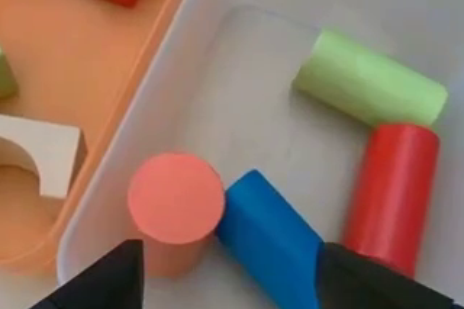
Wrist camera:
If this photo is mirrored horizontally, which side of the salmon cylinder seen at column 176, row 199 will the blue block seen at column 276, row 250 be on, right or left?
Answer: left
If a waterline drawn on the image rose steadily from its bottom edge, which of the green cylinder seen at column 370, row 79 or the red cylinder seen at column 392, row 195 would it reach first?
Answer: the red cylinder
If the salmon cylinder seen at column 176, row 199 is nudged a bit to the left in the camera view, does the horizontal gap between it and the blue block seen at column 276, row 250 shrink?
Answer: no
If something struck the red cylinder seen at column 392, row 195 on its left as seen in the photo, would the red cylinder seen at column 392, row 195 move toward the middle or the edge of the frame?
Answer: the edge
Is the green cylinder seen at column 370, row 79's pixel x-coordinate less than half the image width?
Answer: no
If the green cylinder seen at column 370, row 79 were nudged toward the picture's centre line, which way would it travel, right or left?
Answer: left
